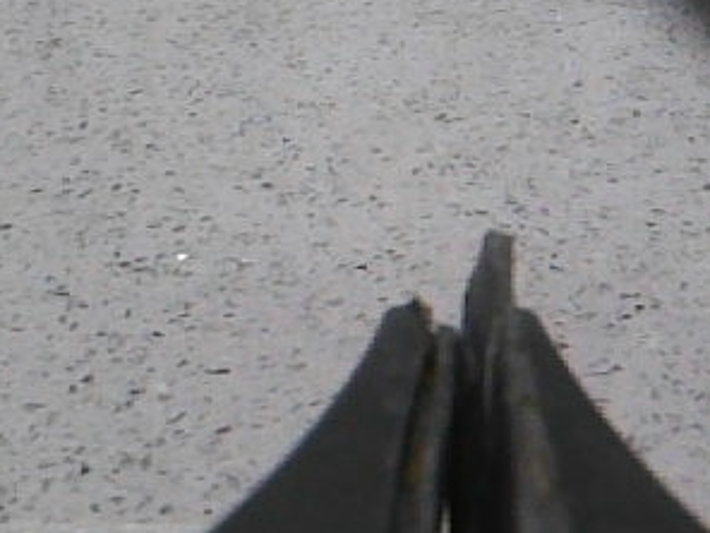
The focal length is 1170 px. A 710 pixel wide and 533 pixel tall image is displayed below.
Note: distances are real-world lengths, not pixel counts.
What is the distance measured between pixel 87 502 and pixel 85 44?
16.4 cm

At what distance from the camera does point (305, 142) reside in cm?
27.7

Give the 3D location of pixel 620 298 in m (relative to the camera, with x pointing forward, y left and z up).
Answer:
(0.227, -0.051, -0.007)

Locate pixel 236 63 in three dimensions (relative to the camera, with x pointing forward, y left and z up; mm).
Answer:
(311, 31, 53)

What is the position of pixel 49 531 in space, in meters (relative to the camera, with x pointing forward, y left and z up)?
(0.187, 0.045, -0.038)

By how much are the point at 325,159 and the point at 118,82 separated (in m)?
0.07

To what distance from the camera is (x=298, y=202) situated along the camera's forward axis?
25.7 cm

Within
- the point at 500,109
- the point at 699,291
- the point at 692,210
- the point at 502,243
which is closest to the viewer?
the point at 502,243

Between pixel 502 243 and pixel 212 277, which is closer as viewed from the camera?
pixel 502 243

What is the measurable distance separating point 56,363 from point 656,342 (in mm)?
107

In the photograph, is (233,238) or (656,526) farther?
(233,238)

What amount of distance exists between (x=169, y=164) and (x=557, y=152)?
0.292ft

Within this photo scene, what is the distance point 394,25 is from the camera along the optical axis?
1.082ft

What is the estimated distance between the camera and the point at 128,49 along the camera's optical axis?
31.8 centimetres

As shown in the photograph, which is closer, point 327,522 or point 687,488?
point 327,522

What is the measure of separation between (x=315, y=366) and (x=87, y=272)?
0.177 feet

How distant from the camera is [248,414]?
20.5 centimetres

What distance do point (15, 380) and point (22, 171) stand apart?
0.07 meters

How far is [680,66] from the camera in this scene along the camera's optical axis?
1.007 feet

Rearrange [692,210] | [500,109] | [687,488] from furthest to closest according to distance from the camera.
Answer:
[500,109]
[692,210]
[687,488]

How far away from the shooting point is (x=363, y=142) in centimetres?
27.7

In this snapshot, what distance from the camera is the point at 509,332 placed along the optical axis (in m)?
0.11

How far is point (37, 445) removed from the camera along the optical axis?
0.20 meters
